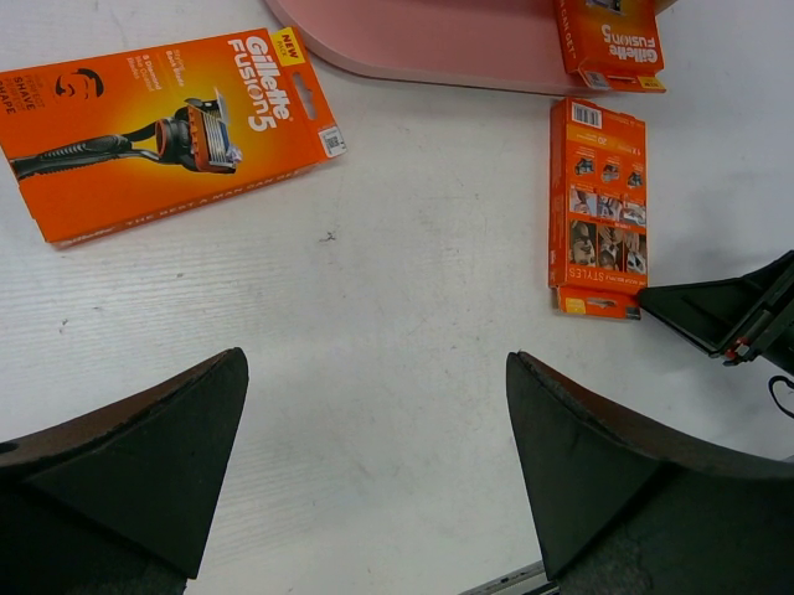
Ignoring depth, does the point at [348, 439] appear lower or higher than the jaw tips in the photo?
In the photo, the point at [348, 439] appears lower than the jaw tips.
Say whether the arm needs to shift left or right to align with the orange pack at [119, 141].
In the photo, the orange pack at [119, 141] is found to the left of the gripper.
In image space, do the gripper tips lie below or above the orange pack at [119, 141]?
The gripper tips appear below the orange pack at [119, 141] in the picture.
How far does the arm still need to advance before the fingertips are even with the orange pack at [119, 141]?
The remaining forward travel before the fingers are even with the orange pack at [119, 141] is 17.8 cm.
